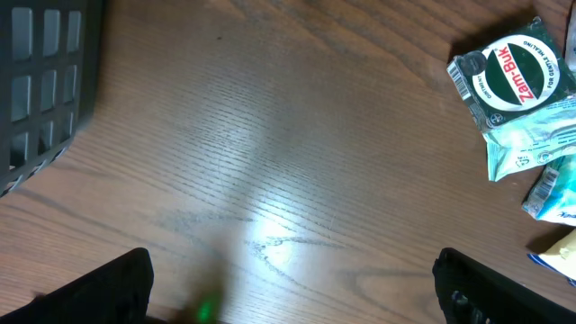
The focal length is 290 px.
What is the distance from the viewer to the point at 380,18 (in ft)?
0.752

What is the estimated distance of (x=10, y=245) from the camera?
1.068 ft

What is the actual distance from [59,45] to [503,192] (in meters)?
0.384

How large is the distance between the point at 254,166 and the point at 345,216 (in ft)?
0.351

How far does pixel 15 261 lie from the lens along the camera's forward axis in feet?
1.099

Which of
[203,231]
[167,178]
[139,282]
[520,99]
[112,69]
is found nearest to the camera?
[139,282]

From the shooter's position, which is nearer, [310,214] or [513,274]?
[310,214]

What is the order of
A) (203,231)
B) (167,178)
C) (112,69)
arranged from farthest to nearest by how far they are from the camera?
1. (203,231)
2. (167,178)
3. (112,69)

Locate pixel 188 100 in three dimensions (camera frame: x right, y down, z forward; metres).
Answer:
(-0.089, -0.055, 0.258)

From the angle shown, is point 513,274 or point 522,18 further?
point 513,274

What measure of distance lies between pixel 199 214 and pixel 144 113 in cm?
11.3

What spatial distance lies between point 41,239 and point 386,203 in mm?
377

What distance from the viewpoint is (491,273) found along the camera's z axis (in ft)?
0.241

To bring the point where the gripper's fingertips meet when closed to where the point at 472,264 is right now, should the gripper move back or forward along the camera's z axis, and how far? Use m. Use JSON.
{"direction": "back", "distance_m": 0.017}

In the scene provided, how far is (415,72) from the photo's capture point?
24.4 centimetres

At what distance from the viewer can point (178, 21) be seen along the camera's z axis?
0.765ft

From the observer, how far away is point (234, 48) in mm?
240

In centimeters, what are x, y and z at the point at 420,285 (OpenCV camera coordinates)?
(15.2, 14.3, 33.7)

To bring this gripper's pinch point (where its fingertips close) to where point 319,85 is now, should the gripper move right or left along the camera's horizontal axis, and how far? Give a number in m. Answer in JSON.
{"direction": "right", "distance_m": 0.027}

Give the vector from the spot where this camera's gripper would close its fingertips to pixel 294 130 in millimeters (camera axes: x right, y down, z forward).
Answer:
(5, -63, 171)

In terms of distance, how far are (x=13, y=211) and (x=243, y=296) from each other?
0.265 meters

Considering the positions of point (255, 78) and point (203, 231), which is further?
point (203, 231)

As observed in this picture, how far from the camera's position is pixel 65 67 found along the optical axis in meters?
0.192

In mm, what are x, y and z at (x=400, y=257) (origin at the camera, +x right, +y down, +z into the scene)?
(123, 105, 321)

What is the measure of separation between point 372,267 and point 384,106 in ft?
0.597

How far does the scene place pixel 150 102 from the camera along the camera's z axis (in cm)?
25.9

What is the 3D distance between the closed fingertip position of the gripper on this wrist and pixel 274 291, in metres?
0.276
